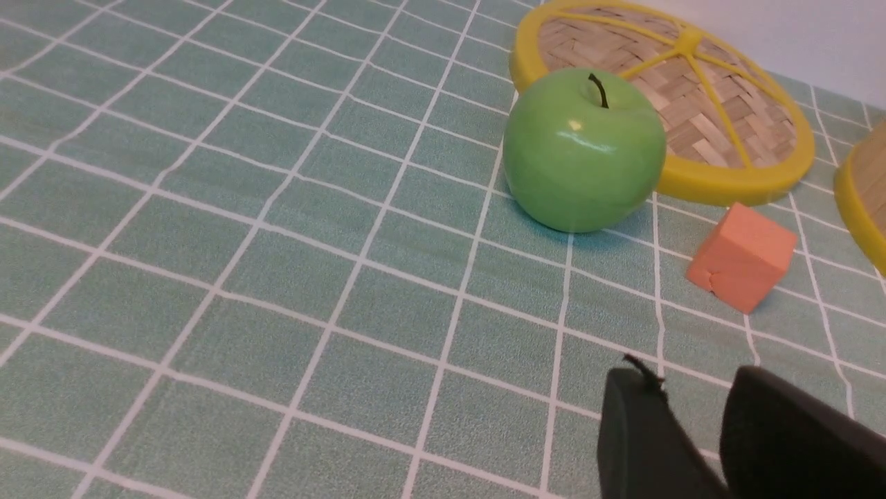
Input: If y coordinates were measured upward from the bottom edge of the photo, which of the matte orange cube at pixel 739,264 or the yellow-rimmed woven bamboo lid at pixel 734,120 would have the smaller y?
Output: The matte orange cube
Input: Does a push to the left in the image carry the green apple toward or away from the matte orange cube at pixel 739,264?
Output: Away from
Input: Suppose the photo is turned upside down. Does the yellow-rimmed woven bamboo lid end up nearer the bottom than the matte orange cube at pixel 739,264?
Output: Yes
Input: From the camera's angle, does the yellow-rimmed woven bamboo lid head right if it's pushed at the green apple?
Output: No
